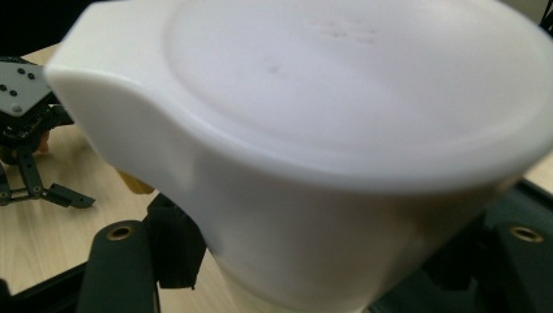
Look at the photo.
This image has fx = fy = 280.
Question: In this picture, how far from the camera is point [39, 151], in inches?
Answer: 13.3 in.

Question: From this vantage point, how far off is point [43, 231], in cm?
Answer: 27.9 cm.

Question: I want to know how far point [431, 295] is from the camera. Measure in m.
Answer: 0.221 m.

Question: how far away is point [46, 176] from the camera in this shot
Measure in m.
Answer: 0.324 m.

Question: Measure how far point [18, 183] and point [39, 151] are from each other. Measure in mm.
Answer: 44 mm.

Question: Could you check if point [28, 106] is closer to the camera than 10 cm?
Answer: No.

